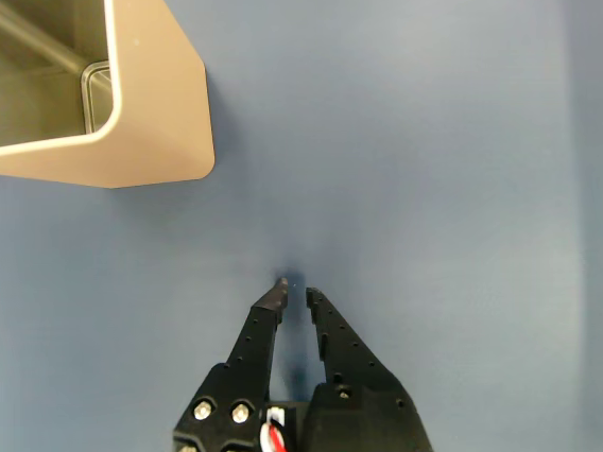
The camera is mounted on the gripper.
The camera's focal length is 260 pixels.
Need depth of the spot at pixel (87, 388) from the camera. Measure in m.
That's 0.16m.
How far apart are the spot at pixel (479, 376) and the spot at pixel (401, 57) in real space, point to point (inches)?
8in
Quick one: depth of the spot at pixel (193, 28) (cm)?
Roughly 16cm from the viewpoint.
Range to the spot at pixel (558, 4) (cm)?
Somewhere near 16cm.
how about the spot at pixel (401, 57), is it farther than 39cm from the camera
No.
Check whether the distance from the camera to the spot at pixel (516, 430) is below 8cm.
No.
